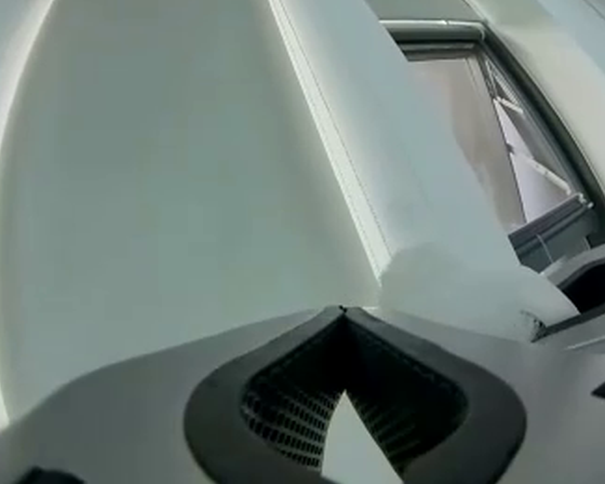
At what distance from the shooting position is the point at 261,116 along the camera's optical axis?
20.67 inches

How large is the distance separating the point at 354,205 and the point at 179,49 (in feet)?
1.844

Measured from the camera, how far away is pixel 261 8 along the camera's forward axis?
59.3cm

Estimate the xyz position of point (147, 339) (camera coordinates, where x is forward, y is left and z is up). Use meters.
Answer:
(0.444, 0.251, -0.166)

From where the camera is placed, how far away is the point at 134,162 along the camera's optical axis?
0.496 metres

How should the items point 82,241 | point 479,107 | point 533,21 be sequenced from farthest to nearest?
point 479,107 > point 533,21 > point 82,241

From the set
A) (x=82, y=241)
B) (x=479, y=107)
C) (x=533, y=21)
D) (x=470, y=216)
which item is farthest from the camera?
(x=479, y=107)

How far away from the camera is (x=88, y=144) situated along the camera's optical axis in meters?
0.498

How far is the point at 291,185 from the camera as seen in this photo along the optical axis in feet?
1.638

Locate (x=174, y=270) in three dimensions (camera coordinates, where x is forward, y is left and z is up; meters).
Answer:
(0.465, 0.213, -0.053)

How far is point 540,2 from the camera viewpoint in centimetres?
49.8

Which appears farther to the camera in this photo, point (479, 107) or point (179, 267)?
point (479, 107)

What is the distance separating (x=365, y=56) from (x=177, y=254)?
449mm

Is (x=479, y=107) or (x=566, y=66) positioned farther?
(x=479, y=107)

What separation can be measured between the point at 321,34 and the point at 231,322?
532mm

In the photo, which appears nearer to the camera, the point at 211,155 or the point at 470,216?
the point at 470,216

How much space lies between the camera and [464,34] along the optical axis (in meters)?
0.724

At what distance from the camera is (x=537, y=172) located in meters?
0.783

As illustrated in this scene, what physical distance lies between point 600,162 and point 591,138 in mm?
84

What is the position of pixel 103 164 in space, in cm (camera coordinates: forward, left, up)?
(49.2, 39.9, 13.4)

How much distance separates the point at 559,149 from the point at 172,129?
1125mm

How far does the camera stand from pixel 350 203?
19.21 inches

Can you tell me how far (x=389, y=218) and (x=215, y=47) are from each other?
1.871 feet
